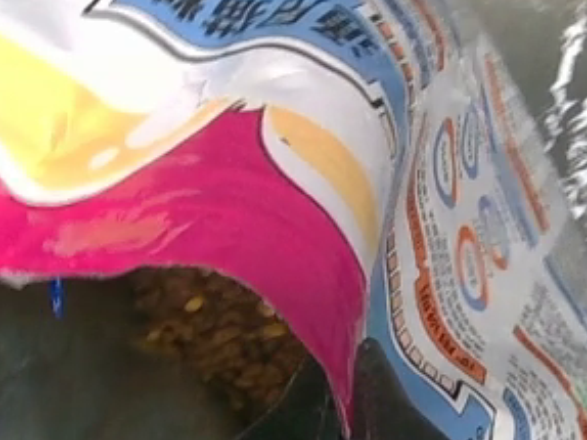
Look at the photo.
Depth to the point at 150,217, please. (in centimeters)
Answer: Approx. 11.0 centimetres.
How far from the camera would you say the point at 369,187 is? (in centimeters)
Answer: Approx. 12.4 centimetres.
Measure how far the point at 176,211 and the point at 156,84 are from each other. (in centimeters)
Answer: Approx. 2.5 centimetres.
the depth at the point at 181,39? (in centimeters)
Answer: Approx. 12.9 centimetres.
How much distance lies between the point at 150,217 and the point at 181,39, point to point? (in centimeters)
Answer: Approx. 3.4 centimetres.
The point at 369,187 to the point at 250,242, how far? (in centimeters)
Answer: Approx. 2.5 centimetres.
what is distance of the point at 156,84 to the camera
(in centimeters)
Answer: Approx. 12.5 centimetres.
